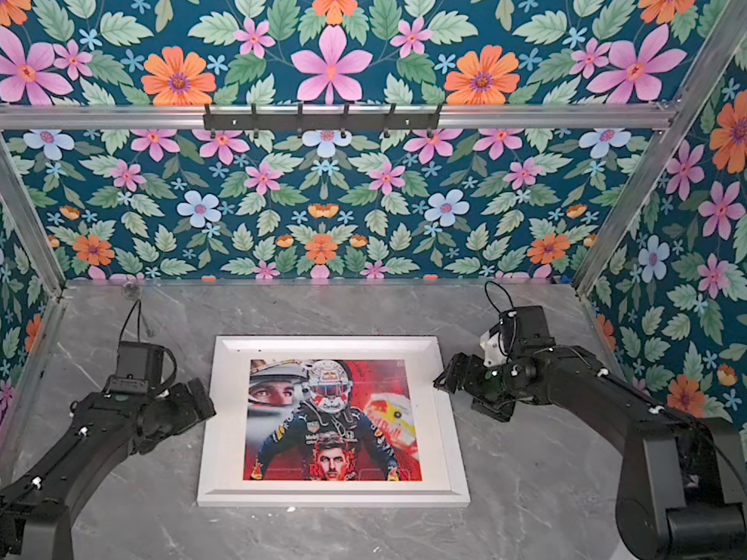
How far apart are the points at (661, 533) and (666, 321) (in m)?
0.662
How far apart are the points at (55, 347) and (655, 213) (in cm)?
119.7
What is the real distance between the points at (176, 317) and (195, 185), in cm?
27.3
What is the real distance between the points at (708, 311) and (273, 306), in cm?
77.8
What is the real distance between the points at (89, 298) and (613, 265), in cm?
112.9
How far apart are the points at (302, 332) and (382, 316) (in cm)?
17.6
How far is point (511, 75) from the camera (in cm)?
90.1
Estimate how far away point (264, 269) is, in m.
1.237
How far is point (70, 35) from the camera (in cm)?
85.1
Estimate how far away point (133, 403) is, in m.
0.654
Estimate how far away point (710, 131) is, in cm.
89.8
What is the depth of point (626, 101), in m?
0.942
